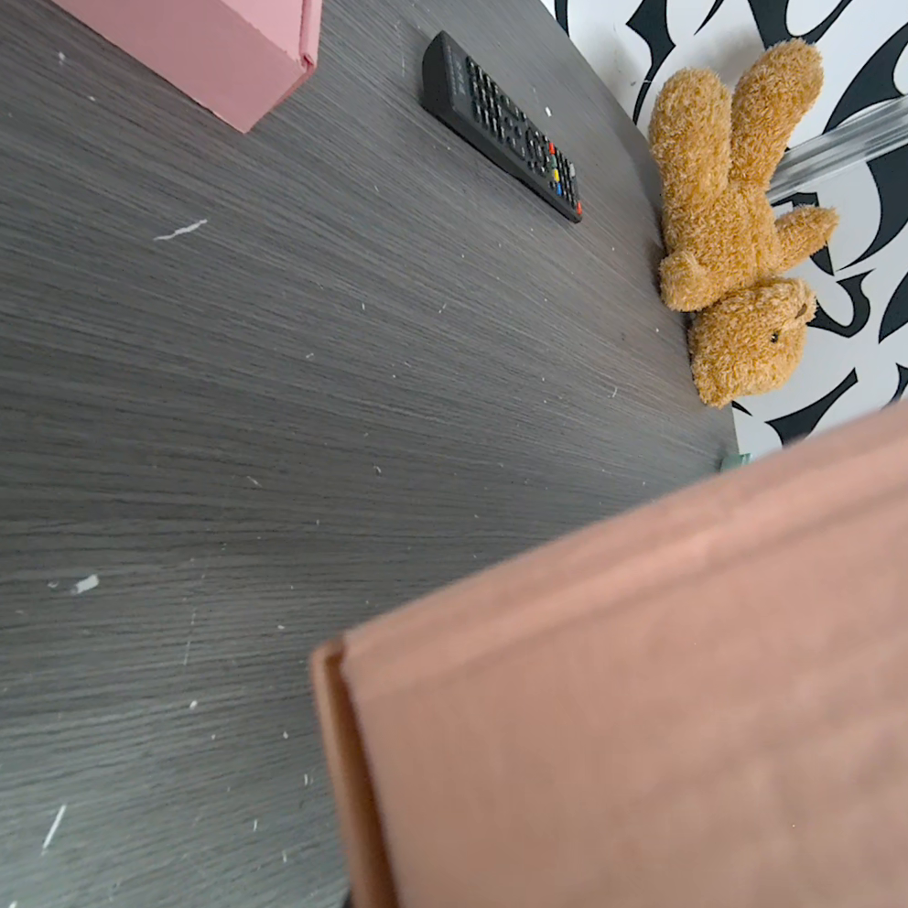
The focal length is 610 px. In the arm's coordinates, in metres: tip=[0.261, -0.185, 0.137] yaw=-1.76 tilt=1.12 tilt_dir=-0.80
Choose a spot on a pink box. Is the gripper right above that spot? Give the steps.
Pink box: at (209, 5)
Going straight down, the gripper lands at: (103, 771)
Offset right in the picture ~ -0.027 m (measured parallel to the ground, though from here the point appears right of the landing spot)
Offset up in the picture ~ 0.214 m
Picture right, in the arm's axes = (cos(yaw), sin(yaw)) = (cos(-1.76), sin(-1.76)) = (-0.188, -0.982)
Picture up, in the arm's axes = (-sin(yaw), cos(yaw)) = (0.982, -0.188)
Move = offset right * picture right + offset up * picture up = -0.027 * (-0.188, -0.982) + 0.214 * (0.982, -0.188) = (0.215, -0.014) m
New position = tip + move = (0.261, -0.185) + (0.215, -0.014) = (0.476, -0.199) m
Distance to move = sqrt(0.215**2 + (-0.014)**2) = 0.215 m
Lined up (within 0.02 m)? 0.215 >= 0.02, so no
